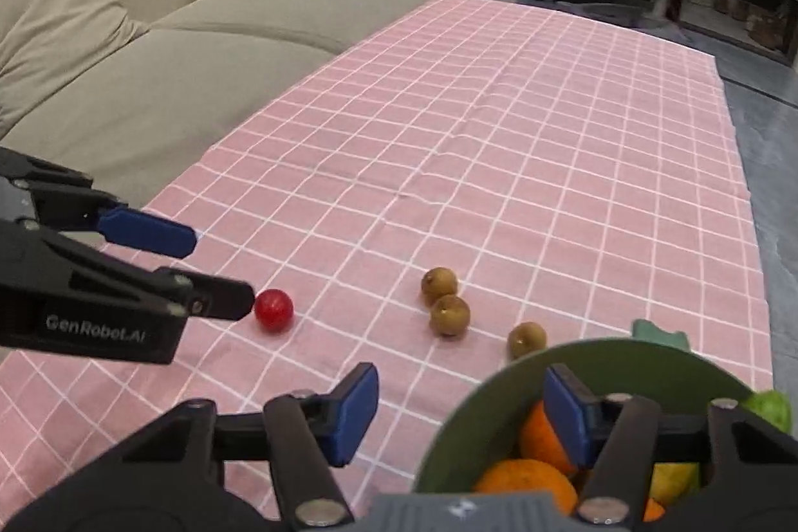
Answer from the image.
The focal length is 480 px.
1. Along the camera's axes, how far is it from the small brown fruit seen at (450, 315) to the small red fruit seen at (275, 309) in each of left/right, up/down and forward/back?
0.121 metres left, 0.002 metres up, 0.003 metres back.
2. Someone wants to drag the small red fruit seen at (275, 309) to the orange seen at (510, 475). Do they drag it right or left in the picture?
Right.
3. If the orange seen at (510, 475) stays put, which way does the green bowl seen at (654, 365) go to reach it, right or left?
Left.
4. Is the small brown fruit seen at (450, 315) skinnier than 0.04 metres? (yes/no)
Yes.
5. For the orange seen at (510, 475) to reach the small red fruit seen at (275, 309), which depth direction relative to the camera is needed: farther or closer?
Farther.
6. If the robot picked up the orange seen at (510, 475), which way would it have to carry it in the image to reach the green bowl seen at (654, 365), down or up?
Up.
